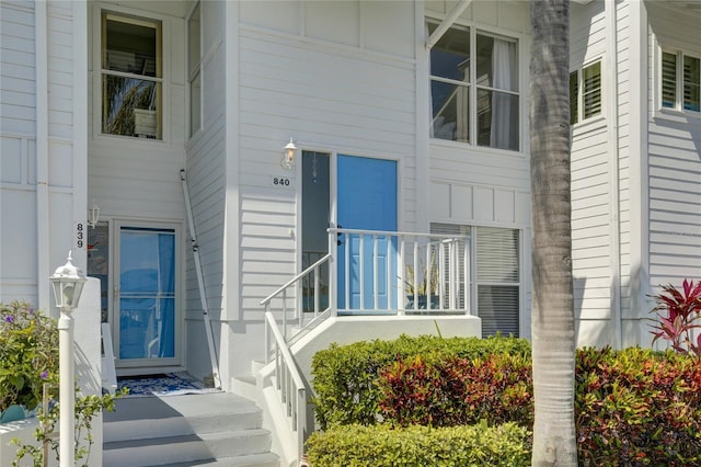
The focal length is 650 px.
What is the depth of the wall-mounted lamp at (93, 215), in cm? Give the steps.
Endpoints: (94, 202), (92, 228)
Real size ≈ 32.8 cm
Apparent size = √((94 - 92)² + (228 - 202)²) = 26 px
Depth = focal length × real size / apparent size = 650 × 32.8 / 26 = 820.0 cm
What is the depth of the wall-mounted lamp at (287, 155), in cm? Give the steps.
Endpoints: (292, 137), (285, 169)
Real size ≈ 39.4 cm
Apparent size = √((292 - 285)² + (169 - 137)²) = 33 px
Depth = focal length × real size / apparent size = 650 × 39.4 / 33 = 776.1 cm
